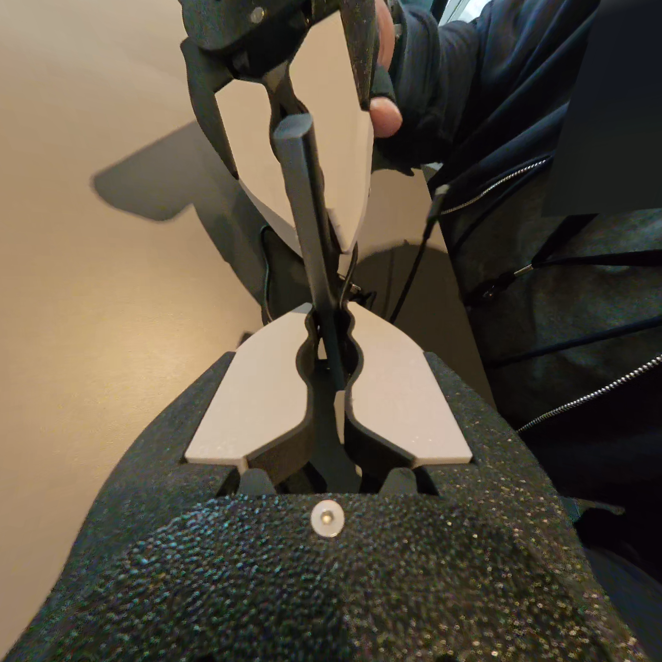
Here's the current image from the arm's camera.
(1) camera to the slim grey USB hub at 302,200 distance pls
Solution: 3.2 inches
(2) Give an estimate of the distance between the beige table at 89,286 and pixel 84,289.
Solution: 0.1 inches
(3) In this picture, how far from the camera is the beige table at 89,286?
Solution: 5.6 inches
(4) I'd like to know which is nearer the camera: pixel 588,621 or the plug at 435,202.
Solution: pixel 588,621
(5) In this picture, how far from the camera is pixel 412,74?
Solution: 9.6 inches
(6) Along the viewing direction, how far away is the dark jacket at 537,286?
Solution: 9.1 inches
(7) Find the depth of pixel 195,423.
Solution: 2.8 inches
